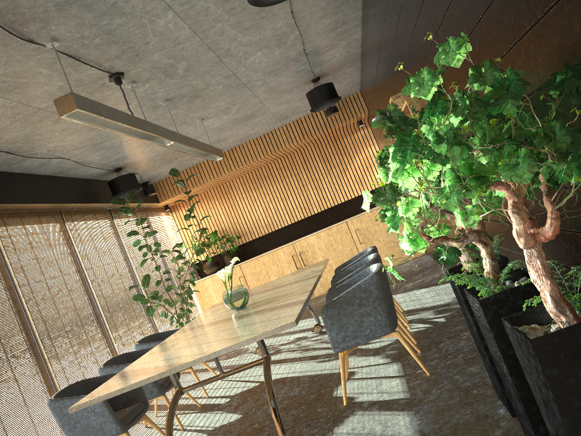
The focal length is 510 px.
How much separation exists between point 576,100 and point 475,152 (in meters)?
0.41

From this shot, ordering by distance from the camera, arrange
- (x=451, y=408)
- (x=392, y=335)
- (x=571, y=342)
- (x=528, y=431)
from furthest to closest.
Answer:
(x=392, y=335), (x=451, y=408), (x=528, y=431), (x=571, y=342)

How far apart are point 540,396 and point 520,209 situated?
694 mm

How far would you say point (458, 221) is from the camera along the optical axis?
198 cm

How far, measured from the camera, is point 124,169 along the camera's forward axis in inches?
330

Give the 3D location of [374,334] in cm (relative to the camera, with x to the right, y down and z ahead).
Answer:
(69, 95, 415)

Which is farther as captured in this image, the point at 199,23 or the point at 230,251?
the point at 230,251

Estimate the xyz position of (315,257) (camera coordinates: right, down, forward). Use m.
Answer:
(0.51, 0.82, 10.62)

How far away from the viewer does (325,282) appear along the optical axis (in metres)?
10.6

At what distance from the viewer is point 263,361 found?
417cm

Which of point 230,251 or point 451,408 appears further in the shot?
point 230,251

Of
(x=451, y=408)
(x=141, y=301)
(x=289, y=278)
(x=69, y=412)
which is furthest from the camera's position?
(x=141, y=301)

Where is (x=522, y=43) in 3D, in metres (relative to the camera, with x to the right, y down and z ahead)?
(0.96, -0.72, 2.08)

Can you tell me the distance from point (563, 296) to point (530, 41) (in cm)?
101

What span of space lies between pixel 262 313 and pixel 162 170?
5835 millimetres

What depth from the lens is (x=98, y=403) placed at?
444 cm

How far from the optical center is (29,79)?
4190 mm

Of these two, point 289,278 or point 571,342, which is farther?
point 289,278

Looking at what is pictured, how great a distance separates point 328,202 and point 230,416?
6617 mm

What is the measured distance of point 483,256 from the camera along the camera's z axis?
244 centimetres

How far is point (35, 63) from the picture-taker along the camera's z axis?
398 centimetres

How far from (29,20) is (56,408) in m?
3.26

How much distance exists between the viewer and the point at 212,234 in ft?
36.8
